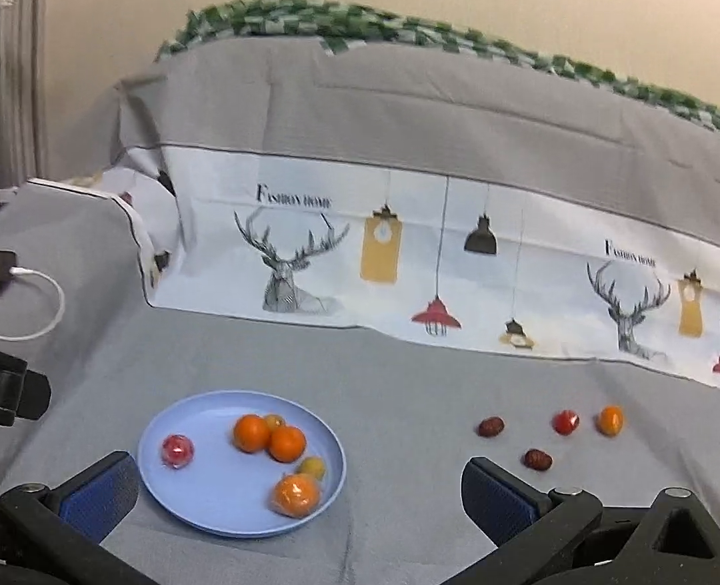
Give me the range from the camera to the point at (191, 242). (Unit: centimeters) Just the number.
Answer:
79.4
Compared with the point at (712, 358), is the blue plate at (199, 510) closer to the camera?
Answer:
yes
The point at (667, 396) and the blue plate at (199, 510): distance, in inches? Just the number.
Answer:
27.3
